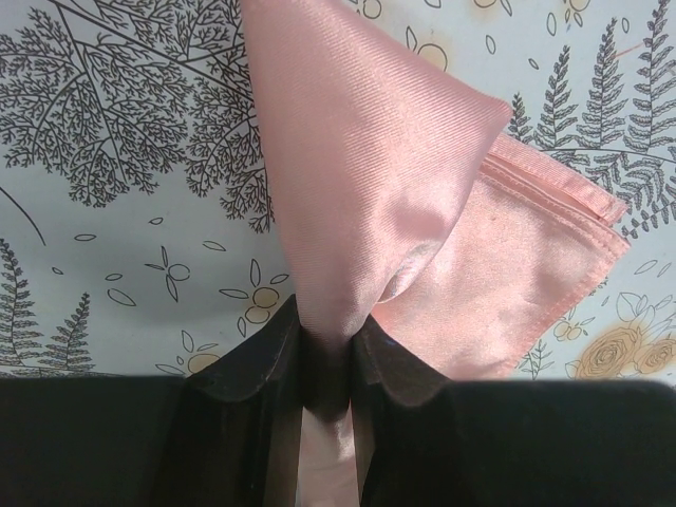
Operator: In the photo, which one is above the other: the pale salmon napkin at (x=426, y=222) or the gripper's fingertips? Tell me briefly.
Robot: The pale salmon napkin at (x=426, y=222) appears above the gripper's fingertips in the photo.
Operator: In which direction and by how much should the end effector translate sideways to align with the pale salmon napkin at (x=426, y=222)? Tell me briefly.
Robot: Around 3.5 cm right.
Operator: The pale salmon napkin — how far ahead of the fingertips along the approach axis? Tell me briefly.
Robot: Roughly 2.1 cm ahead of the tips.
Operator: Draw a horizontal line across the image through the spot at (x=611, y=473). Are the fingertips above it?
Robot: Yes.
